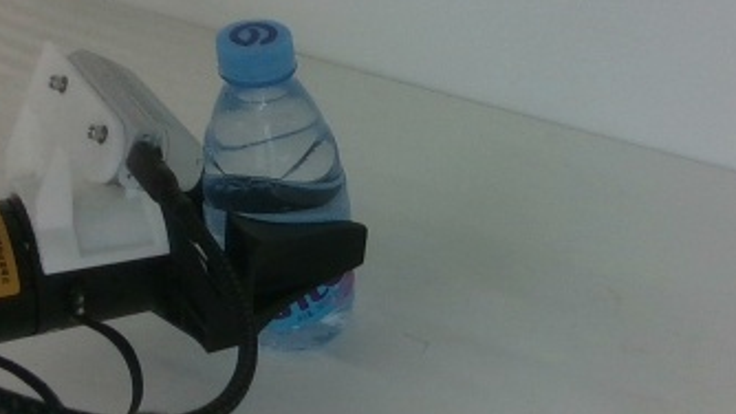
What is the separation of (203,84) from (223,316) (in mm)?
337

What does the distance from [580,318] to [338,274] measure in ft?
0.48

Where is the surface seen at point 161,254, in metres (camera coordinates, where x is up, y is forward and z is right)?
(-0.018, 0.387, -0.078)

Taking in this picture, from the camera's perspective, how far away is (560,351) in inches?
19.66

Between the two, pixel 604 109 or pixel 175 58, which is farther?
pixel 175 58

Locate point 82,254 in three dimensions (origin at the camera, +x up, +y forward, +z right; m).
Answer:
(-0.017, 0.371, -0.103)

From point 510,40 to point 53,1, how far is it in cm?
37.7

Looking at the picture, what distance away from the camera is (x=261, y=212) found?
16.74 inches

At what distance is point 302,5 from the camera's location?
71.3 cm

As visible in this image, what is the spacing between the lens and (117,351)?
20.26 inches

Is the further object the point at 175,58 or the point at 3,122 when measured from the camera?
the point at 175,58

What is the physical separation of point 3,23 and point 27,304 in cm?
46.6

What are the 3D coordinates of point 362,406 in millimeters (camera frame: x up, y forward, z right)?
(-96, 480, -3)

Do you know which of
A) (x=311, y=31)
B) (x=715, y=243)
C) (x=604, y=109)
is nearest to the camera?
(x=715, y=243)

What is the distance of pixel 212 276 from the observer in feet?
1.27

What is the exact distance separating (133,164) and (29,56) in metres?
0.43

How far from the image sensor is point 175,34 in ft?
2.49

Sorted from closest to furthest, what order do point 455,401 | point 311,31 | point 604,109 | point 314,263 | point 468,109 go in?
point 314,263, point 455,401, point 604,109, point 468,109, point 311,31

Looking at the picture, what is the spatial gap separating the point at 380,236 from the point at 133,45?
282 mm

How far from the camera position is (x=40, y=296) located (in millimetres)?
373

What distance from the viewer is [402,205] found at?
597 mm

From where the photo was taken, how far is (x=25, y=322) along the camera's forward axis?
1.226 feet

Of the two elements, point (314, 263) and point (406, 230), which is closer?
point (314, 263)
